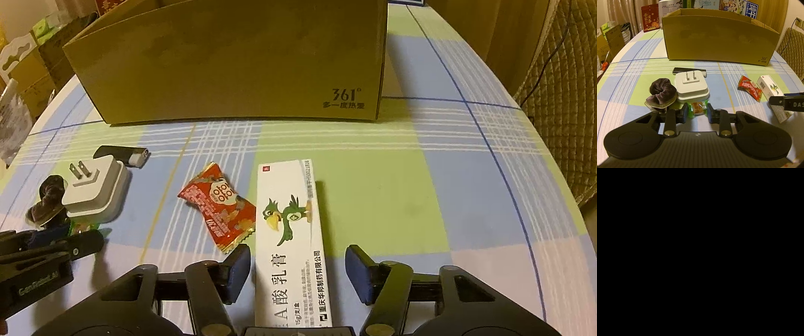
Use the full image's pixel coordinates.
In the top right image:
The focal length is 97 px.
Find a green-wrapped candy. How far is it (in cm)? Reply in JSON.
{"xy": [697, 108], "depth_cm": 15.6}
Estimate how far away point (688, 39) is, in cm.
22.7
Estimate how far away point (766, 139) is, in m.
0.043
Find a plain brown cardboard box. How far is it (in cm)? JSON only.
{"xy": [718, 42], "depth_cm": 23.2}
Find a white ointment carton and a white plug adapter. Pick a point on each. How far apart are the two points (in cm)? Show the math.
White ointment carton: pixel (770, 89), depth ≈ 17.3 cm
White plug adapter: pixel (692, 86), depth ≈ 17.4 cm
Offset across the image ≈ 17.4 cm
Depth offset = 17.4 − 17.3 = 0.1 cm
Total distance = √(offset across the image² + depth offset²) = √(17.4² + 0.1²) = 17.4 cm
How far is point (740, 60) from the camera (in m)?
0.273
